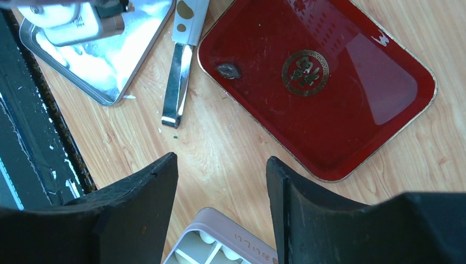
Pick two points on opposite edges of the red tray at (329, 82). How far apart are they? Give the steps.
Physical size ≈ 17.2 cm
Edge pixels: (262, 125), (367, 16)
Size in the image = √((367 − 262)² + (125 − 16)²) = 151 px
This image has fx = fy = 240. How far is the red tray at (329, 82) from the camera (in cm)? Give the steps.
Distance = focal length × physical size / size in the image = 240 × 17.2 / 151 = 27.3 cm
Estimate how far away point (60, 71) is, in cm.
34.5
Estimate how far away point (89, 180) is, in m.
0.368
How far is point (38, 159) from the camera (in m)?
0.375
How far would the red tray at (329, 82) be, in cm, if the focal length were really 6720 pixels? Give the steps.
Distance = focal length × physical size / size in the image = 6720 × 17.2 / 151 = 765.5 cm
